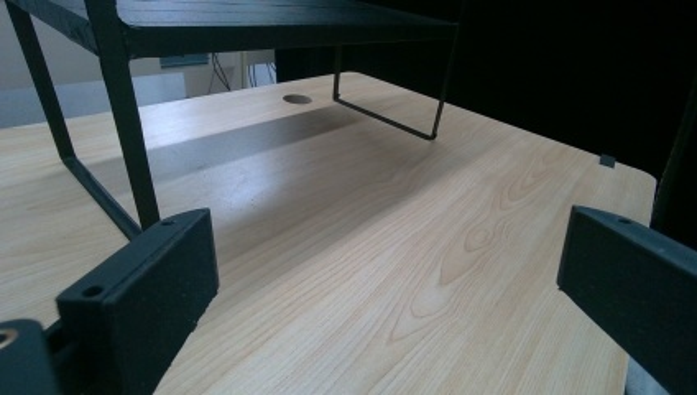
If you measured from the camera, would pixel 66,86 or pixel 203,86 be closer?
Pixel 66,86
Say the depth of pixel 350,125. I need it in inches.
27.2 inches
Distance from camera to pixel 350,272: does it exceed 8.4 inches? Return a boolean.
True
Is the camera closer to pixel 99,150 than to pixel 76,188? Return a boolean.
False
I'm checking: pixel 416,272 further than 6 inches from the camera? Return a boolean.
True
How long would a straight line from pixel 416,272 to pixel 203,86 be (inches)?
72.9 inches
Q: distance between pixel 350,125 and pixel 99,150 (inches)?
16.1 inches
